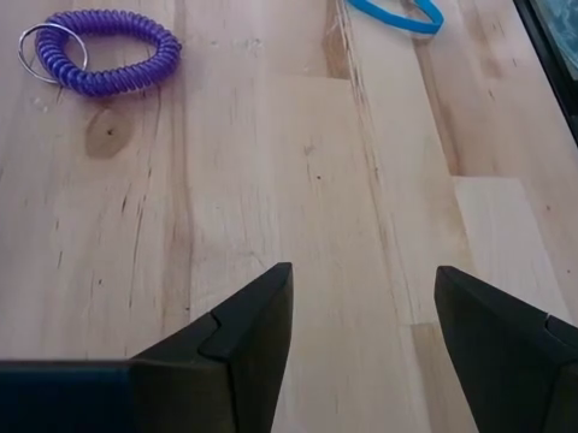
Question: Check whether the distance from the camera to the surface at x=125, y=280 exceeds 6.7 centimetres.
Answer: Yep

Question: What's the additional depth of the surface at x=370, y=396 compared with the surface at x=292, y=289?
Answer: About 4.0 centimetres

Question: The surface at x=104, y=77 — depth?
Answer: About 16.5 centimetres

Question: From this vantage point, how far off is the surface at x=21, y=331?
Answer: About 13.1 centimetres

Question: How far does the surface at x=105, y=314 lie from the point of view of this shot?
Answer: About 13.7 centimetres

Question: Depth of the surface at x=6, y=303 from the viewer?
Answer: About 13.4 centimetres

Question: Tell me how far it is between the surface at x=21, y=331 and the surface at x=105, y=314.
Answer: About 2.4 centimetres

